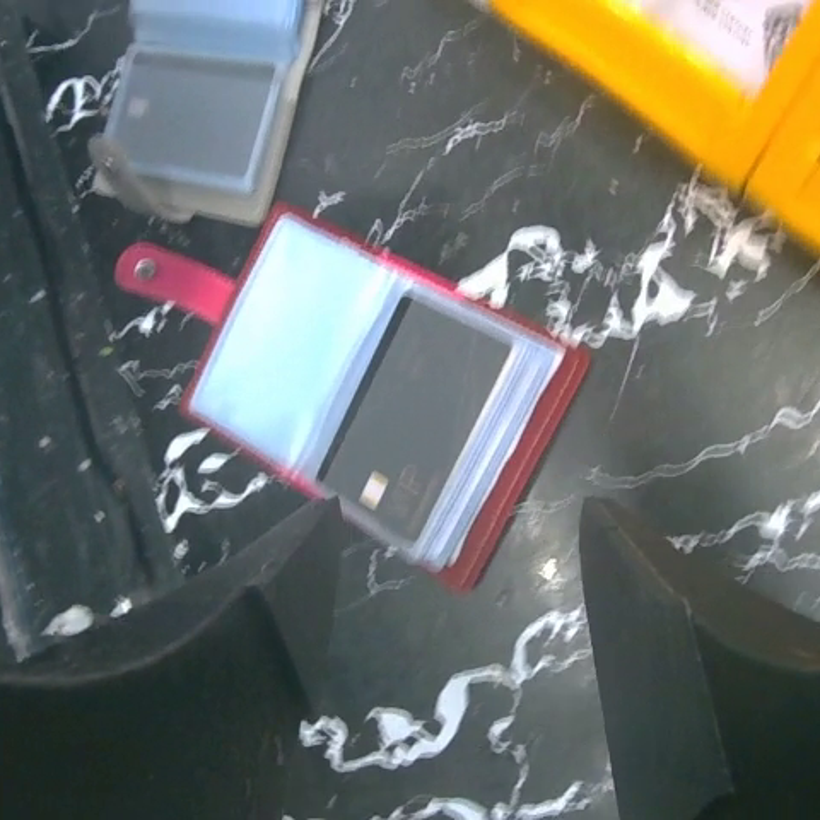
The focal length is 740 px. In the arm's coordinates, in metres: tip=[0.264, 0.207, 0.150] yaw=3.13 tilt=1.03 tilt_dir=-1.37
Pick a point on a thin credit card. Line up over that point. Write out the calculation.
Thin credit card: pixel (439, 359)
Going straight down, the gripper lands at: (579, 508)
Gap right in the image ≈ -0.050 m
Gap up in the image ≈ 0.056 m
Image right, in the arm's axes = (cos(yaw), sin(yaw)) = (cos(3.13), sin(3.13)) = (-1.000, 0.012)
Image up, in the arm's axes = (-sin(yaw), cos(yaw)) = (-0.012, -1.000)
Move = gap right × image right + gap up × image up = -0.050 × (-1.000, 0.012) + 0.056 × (-0.012, -1.000) = (0.049, -0.057) m
Target = tip + move = (0.264, 0.207) + (0.049, -0.057) = (0.313, 0.150) m
Distance to move = √(0.049² + (-0.057)²) = 0.075 m
Already lined up (within 0.02 m)? 0.075 ≥ 0.02, so no
